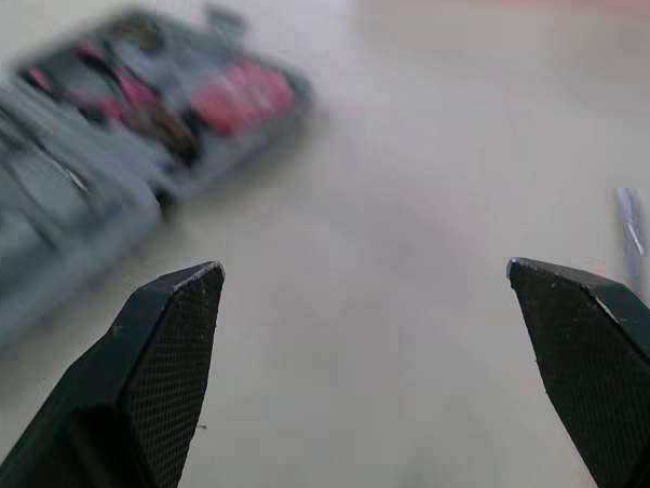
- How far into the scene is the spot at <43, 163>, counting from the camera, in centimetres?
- 24.0 cm
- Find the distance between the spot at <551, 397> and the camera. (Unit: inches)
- 3.3 in
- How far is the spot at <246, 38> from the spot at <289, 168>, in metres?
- 0.150 m
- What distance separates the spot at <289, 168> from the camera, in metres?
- 0.238 m
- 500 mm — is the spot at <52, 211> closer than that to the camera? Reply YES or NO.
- YES
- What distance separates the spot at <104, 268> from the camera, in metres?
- 0.202 m
